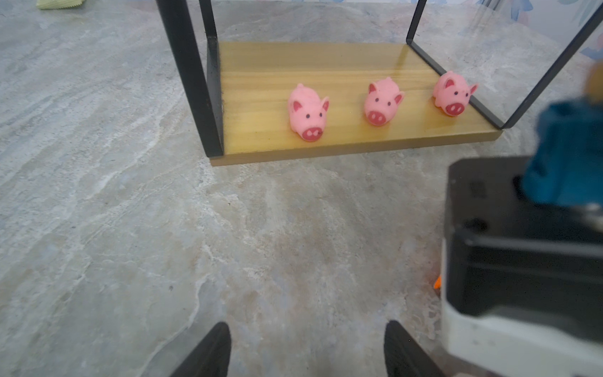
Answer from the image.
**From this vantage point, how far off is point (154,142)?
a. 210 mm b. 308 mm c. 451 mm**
a

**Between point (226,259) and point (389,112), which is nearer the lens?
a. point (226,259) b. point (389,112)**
a

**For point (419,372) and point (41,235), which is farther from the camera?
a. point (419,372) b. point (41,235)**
b

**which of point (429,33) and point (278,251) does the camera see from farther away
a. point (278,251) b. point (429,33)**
b

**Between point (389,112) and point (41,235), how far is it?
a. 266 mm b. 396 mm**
a

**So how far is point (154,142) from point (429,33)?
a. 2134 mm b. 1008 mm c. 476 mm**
c

